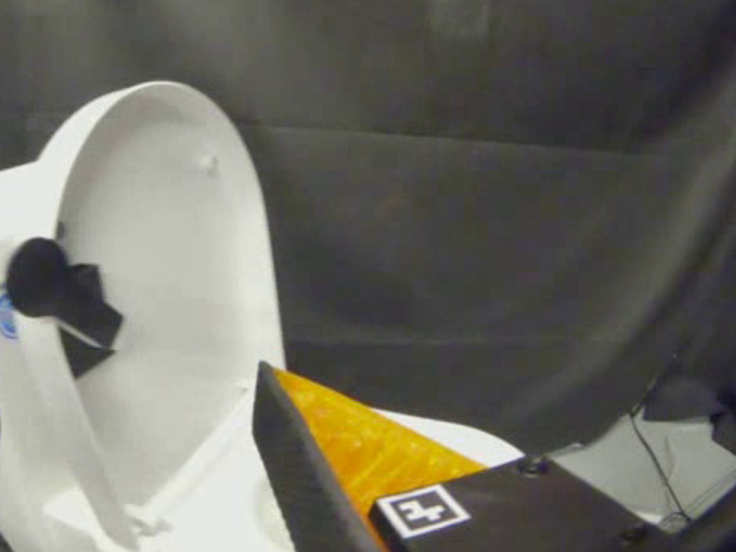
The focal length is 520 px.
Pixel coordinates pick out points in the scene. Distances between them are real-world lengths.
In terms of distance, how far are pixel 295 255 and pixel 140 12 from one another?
0.448 m

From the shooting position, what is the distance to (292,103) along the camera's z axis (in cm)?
65.4

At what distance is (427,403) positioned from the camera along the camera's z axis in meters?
0.896

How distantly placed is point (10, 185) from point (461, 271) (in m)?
0.637

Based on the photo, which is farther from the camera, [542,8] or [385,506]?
[542,8]

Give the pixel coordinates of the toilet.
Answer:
(130,527)

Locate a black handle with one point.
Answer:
(63, 289)

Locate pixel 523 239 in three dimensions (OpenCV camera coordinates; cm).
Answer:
(24.7, -5.1, 79.7)

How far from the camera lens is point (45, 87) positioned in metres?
0.573

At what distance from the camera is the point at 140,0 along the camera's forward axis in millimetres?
548

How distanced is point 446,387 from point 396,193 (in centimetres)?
39.1

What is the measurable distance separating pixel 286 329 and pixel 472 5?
0.597 m

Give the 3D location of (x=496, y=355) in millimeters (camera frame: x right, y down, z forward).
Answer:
(227, 156, 872)

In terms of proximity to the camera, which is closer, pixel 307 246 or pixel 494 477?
pixel 494 477

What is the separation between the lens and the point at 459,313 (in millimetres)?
833

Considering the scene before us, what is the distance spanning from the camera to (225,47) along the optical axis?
1.975 feet

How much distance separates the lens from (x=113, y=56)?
1.893 ft

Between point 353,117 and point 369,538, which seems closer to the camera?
point 369,538

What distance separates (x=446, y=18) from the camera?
62.4cm
